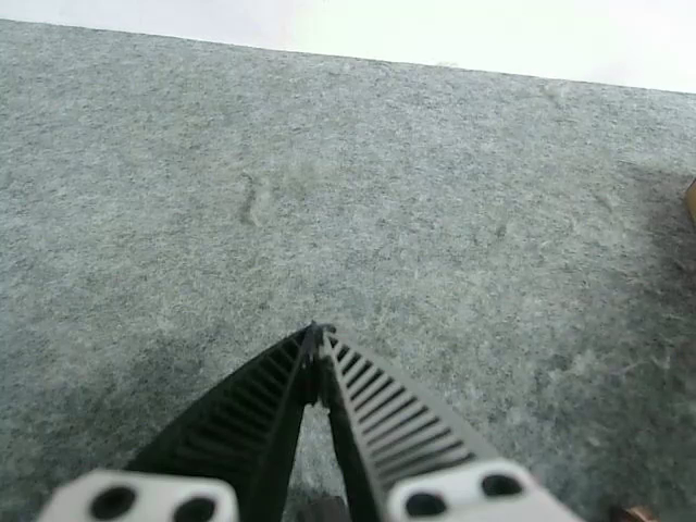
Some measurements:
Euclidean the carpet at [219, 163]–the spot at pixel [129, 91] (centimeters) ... 11
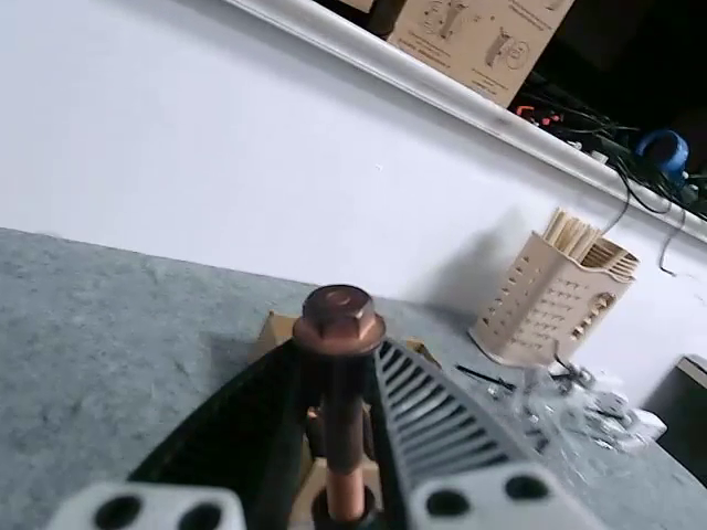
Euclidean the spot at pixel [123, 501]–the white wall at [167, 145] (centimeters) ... 42
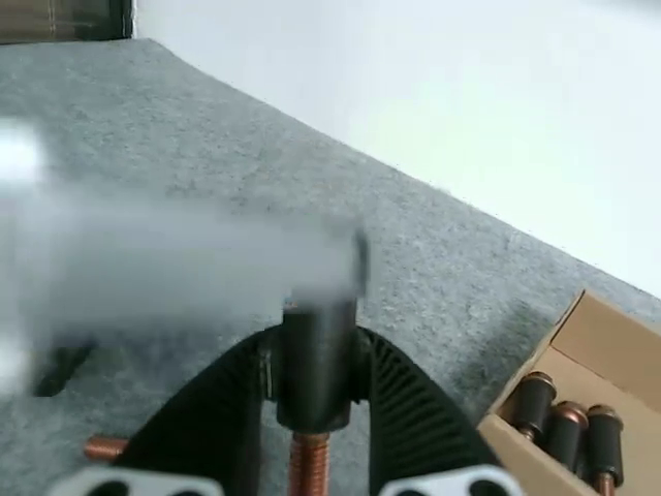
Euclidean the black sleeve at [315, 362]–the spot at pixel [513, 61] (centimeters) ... 39
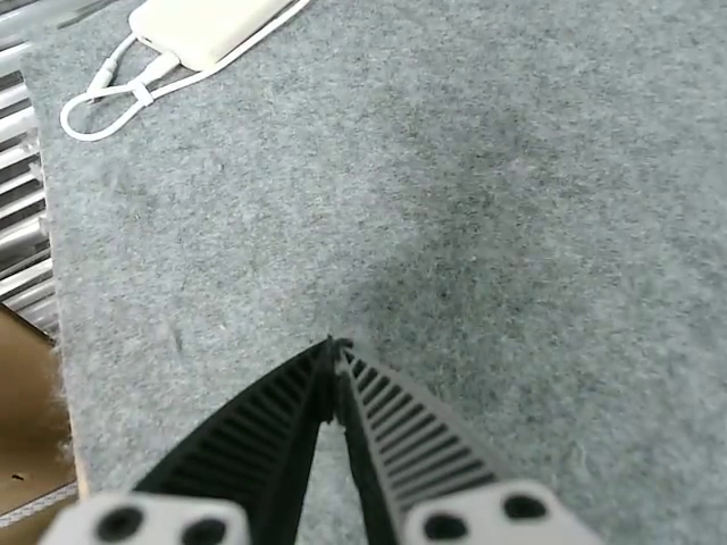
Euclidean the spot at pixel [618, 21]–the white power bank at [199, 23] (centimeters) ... 20
